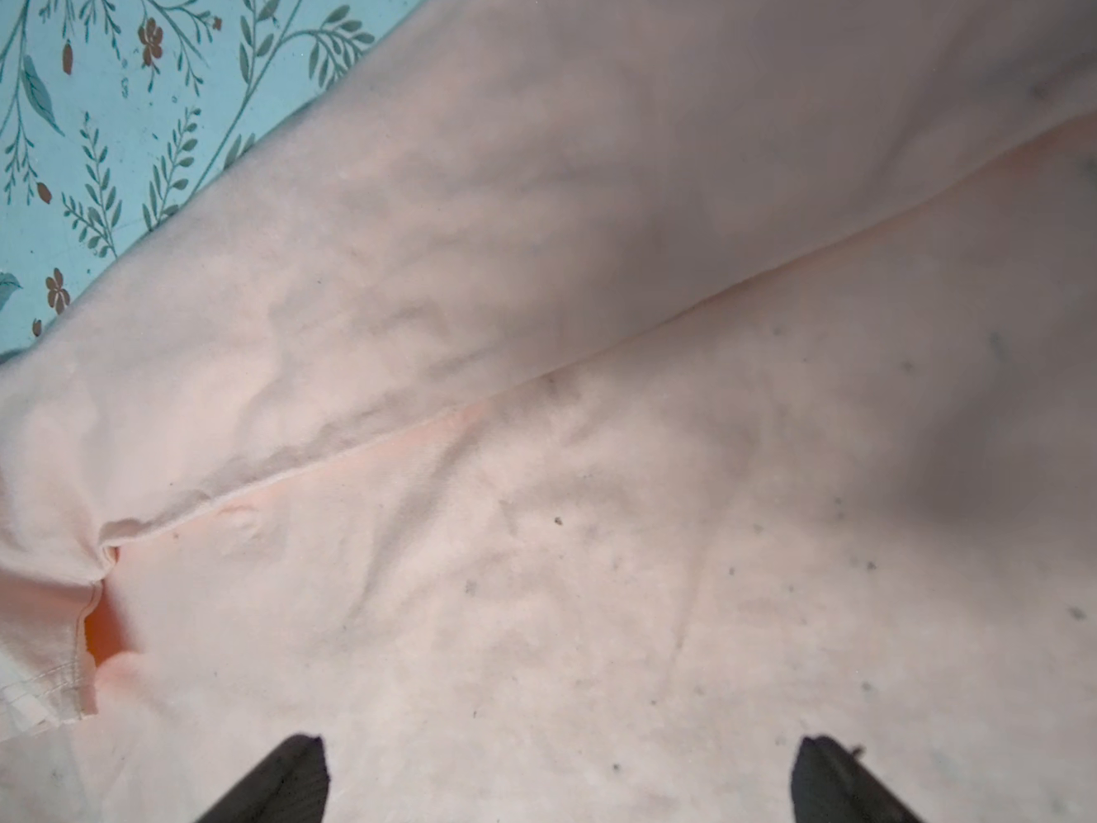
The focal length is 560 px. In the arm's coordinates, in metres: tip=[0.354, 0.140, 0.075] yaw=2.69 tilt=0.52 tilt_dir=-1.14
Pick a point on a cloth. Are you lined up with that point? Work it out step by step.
Cloth: at (961, 505)
Spot straight below the gripper: (649, 615)
Gap right in the image: about 0.068 m
Gap up in the image: about 0.035 m
Image right, in the arm's axes = (cos(yaw), sin(yaw)) = (cos(2.69), sin(2.69)) = (-0.900, 0.436)
Image up, in the arm's axes = (-sin(yaw), cos(yaw)) = (-0.436, -0.900)
Move = gap right * image right + gap up * image up = 0.068 * (-0.900, 0.436) + 0.035 * (-0.436, -0.900) = (-0.076, -0.002) m
Goal = tip + move = (0.354, 0.140) + (-0.076, -0.002) = (0.278, 0.138) m
Distance to move = sqrt((-0.076)^2 + (-0.002)^2) = 0.076 m
Lined up (within 0.02 m)? 0.076 >= 0.02, so no
